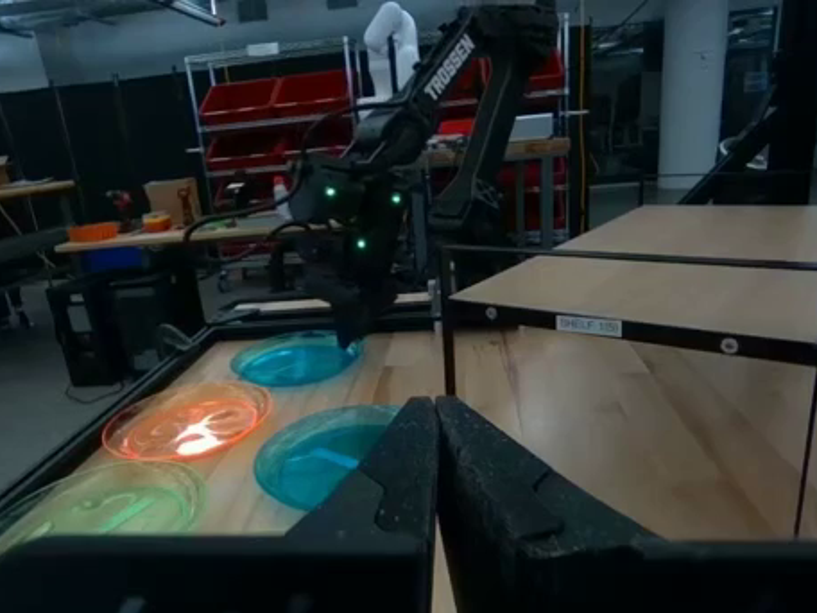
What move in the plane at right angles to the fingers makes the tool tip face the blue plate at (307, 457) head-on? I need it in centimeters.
8.0 centimeters to the left, 20.9 centimeters down
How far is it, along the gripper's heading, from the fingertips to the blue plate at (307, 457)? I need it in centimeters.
31.8 centimeters
